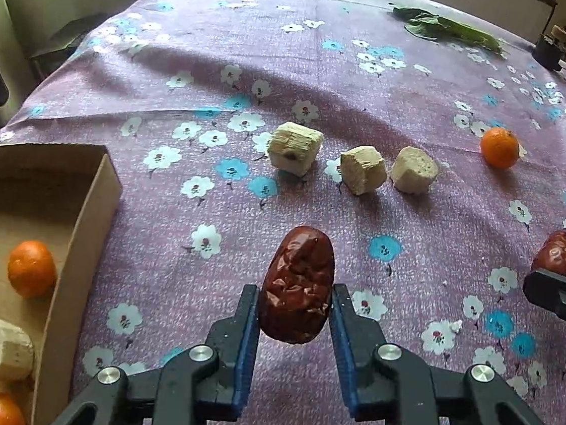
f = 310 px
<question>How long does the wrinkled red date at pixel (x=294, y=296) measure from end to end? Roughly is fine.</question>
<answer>43 mm</answer>
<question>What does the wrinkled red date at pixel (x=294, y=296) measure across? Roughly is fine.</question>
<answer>24 mm</answer>
